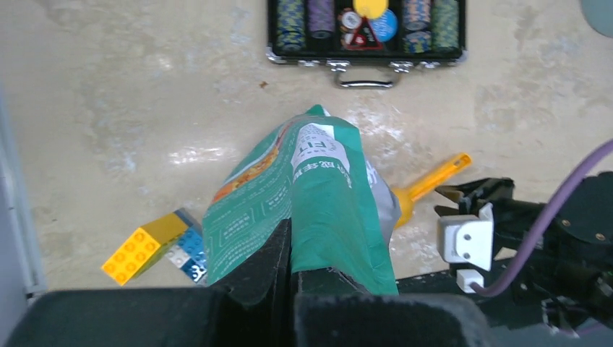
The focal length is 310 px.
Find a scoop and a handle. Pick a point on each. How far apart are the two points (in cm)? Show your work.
Scoop: at (409, 194), depth ≈ 48.9 cm
Handle: at (458, 163), depth ≈ 49.7 cm
Offset in the image plane ≈ 9.6 cm
Depth offset = 49.7 - 48.9 = 0.8 cm
Distance = √(offset in the image plane² + depth offset²) = √(9.6² + 0.8²) = 9.6 cm
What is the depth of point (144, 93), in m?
0.461
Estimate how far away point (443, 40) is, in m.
0.454
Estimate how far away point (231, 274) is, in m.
0.085
